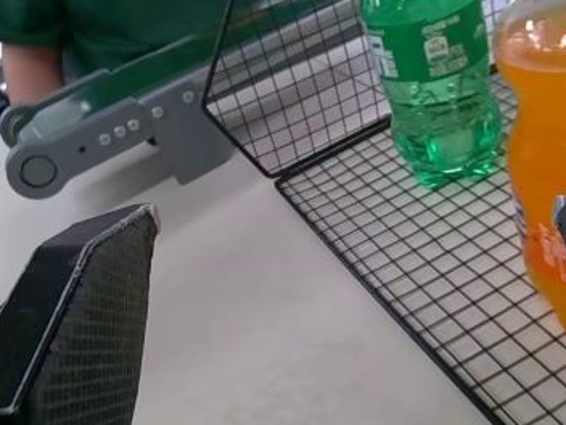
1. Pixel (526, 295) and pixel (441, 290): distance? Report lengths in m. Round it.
0.04
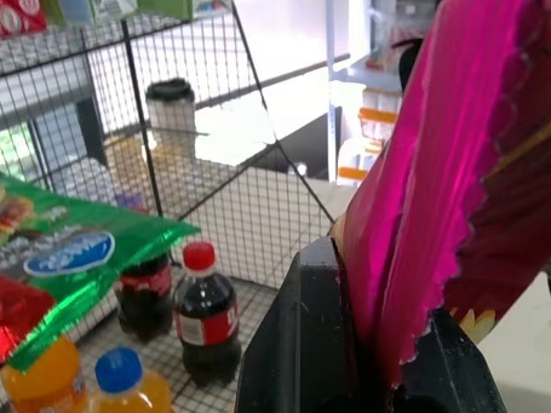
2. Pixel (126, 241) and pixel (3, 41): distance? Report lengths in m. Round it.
0.19
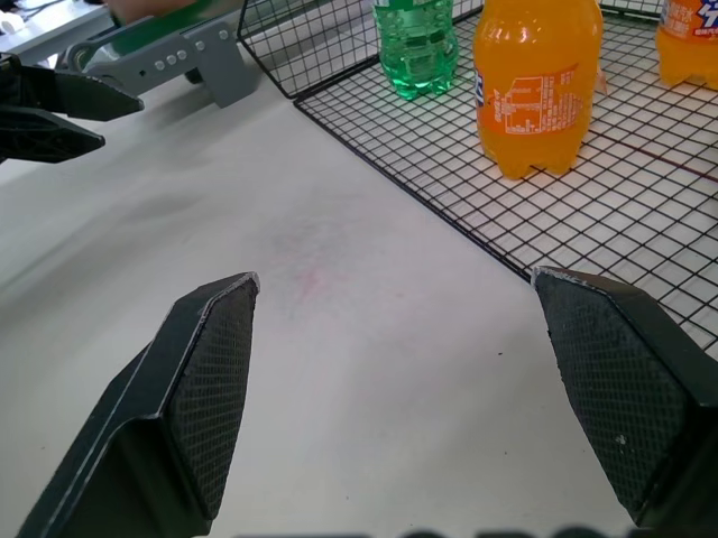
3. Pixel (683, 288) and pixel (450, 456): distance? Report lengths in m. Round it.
0.12
